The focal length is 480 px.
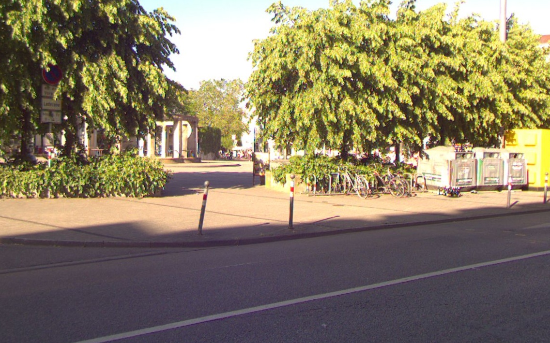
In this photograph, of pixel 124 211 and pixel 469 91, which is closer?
pixel 124 211

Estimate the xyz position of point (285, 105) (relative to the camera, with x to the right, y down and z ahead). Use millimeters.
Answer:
(330, -2197, 16512)

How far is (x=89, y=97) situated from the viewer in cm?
1267

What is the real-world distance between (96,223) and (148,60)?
7367 millimetres

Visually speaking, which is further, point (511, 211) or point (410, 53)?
point (410, 53)

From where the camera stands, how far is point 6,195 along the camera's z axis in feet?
40.6

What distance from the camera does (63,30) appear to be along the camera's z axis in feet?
39.2

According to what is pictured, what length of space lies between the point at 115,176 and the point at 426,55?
1193cm

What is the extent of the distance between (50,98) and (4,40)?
191 centimetres

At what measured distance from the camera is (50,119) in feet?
42.0

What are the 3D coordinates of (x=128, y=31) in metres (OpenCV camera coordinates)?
(-4.39, -4.02, 13.71)

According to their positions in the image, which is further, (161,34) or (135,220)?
(161,34)

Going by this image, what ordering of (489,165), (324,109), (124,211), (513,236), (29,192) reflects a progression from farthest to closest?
(489,165)
(324,109)
(29,192)
(124,211)
(513,236)

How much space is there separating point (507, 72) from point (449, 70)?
2.60m

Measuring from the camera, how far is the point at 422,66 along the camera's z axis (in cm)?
1762

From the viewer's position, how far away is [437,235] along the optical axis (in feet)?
30.4

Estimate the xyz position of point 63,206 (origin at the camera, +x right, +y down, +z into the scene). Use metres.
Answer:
(-4.99, 0.80, 10.86)

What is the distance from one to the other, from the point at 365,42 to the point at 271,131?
458 centimetres

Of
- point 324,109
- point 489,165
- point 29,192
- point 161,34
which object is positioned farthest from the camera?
point 489,165

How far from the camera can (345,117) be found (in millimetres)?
15967

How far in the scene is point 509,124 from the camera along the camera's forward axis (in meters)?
21.6

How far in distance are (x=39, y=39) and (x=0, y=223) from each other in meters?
5.39

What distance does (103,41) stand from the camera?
13.1 m
